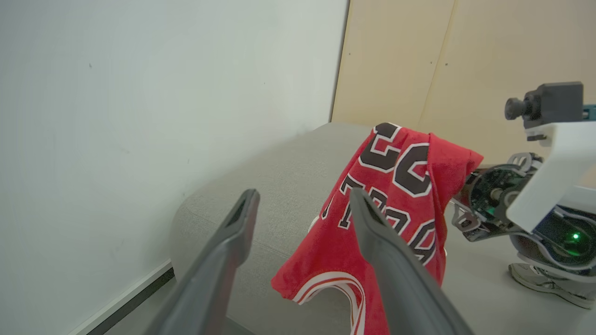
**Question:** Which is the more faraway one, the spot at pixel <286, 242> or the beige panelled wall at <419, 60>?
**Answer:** the beige panelled wall at <419, 60>

